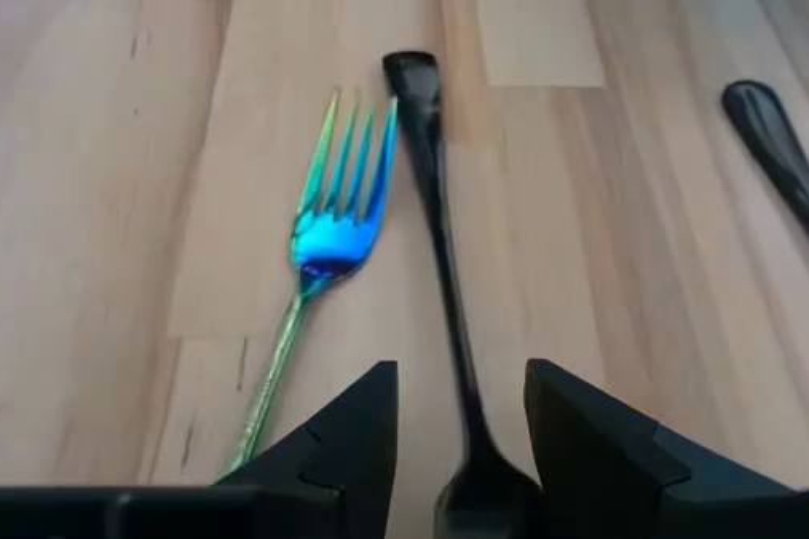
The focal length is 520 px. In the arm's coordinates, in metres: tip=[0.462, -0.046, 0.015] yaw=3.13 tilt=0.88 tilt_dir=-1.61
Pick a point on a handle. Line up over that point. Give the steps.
Handle: pixel (750, 102)
Where the gripper would land: (459, 405)
Gap right in the picture: about 0.103 m
Gap up in the picture: about 0.105 m
Picture right, in the arm's axes = (cos(yaw), sin(yaw)) = (cos(3.13), sin(3.13)) = (-1.000, 0.012)
Picture up, in the arm's axes = (-sin(yaw), cos(yaw)) = (-0.012, -1.000)
Move = gap right * picture right + gap up * picture up = 0.103 * (-1.000, 0.012) + 0.105 * (-0.012, -1.000) = (-0.104, -0.104) m
Goal = tip + move = (0.462, -0.046) + (-0.104, -0.104) = (0.358, -0.150) m
Distance to move = sqrt((-0.104)^2 + (-0.104)^2) = 0.147 m
Lined up already (within 0.02 m)? 0.147 >= 0.02, so no
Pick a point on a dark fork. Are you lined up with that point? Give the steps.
Dark fork: pixel (489, 525)
Where the gripper would land: (459, 405)
Gap right in the picture: about 0.004 m
Gap up in the picture: about -0.027 m
Picture right, in the arm's axes = (cos(yaw), sin(yaw)) = (cos(3.13), sin(3.13)) = (-1.000, 0.012)
Picture up, in the arm's axes = (-sin(yaw), cos(yaw)) = (-0.012, -1.000)
Move = gap right * picture right + gap up * picture up = 0.004 * (-1.000, 0.012) + (-0.027) * (-0.012, -1.000) = (-0.004, 0.027) m
Goal = tip + move = (0.462, -0.046) + (-0.004, 0.027) = (0.458, -0.019) m
Distance to move = sqrt((-0.004)^2 + 0.027^2) = 0.027 m
Lined up (within 0.02 m)? 0.027 >= 0.02, so no
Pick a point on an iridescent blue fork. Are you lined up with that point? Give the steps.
Iridescent blue fork: pixel (335, 228)
Where the gripper would land: (459, 405)
Gap right in the picture: about -0.034 m
Gap up in the picture: about 0.049 m
Picture right, in the arm's axes = (cos(yaw), sin(yaw)) = (cos(3.13), sin(3.13)) = (-1.000, 0.012)
Picture up, in the arm's axes = (-sin(yaw), cos(yaw)) = (-0.012, -1.000)
Move = gap right * picture right + gap up * picture up = -0.034 * (-1.000, 0.012) + 0.049 * (-0.012, -1.000) = (0.033, -0.049) m
Goal = tip + move = (0.462, -0.046) + (0.033, -0.049) = (0.495, -0.095) m
Distance to move = sqrt(0.033^2 + (-0.049)^2) = 0.059 m
Lined up (within 0.02 m)? 0.059 >= 0.02, so no
